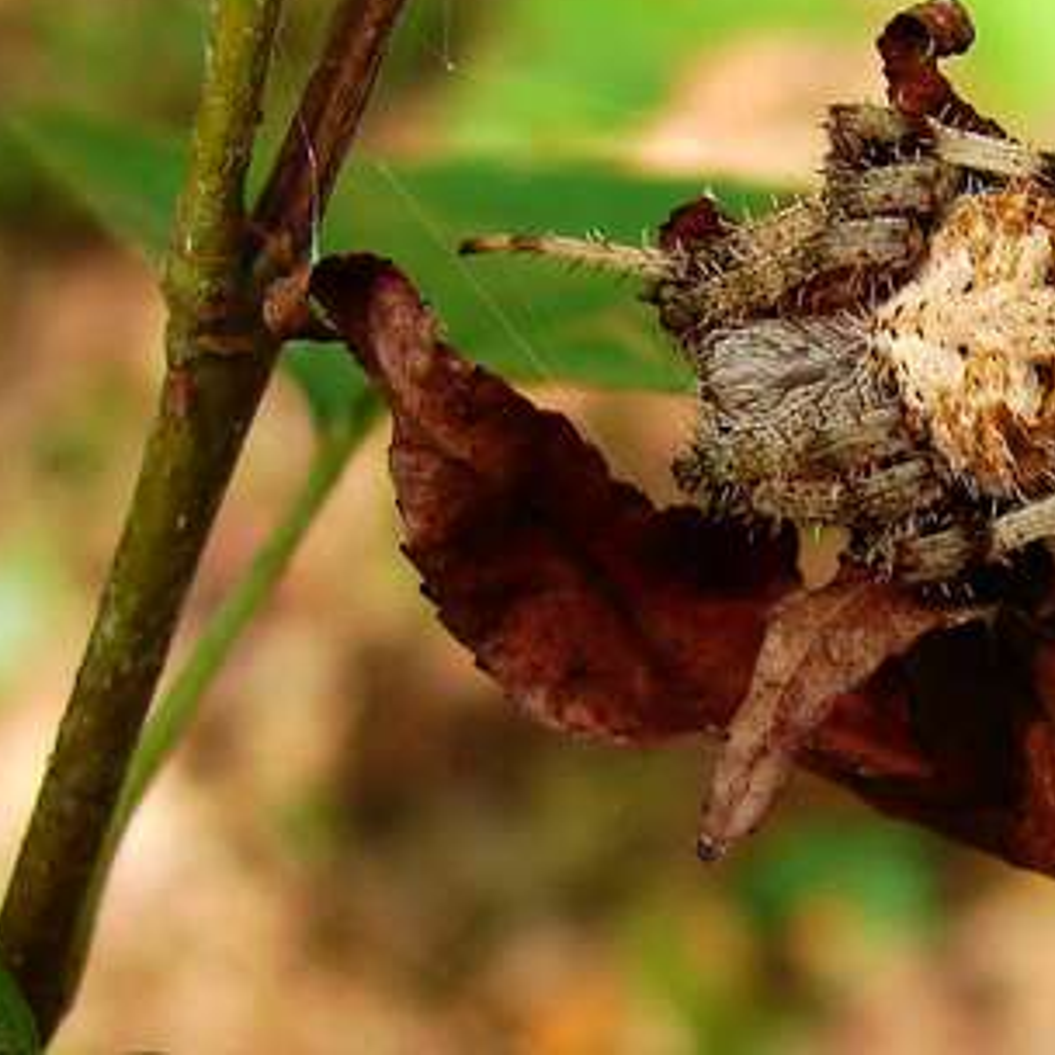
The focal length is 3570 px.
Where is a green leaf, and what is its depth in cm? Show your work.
Pixel: (428, 248)
Edges: (26, 144), (650, 310)
Size in pixels = sqrt((650 - 26)^2 + (310 - 144)^2) = 646 px
True size ≈ 2.4 cm
Depth = focal length * true size / size in pixels = 3570 * 2.4 / 646 = 13.3 cm
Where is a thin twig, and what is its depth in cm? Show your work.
Pixel: (237, 615)
Edges: (109, 848), (369, 400)
Size in pixels = sqrt((369 - 109)^2 + (848 - 400)^2) = 518 px
True size ≈ 1.7 cm
Depth = focal length * true size / size in pixels = 3570 * 1.7 / 518 = 11.7 cm
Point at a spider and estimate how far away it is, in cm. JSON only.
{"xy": [942, 327], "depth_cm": 10.3}
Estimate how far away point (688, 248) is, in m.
0.109
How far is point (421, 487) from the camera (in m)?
0.095
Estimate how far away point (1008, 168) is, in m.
0.104
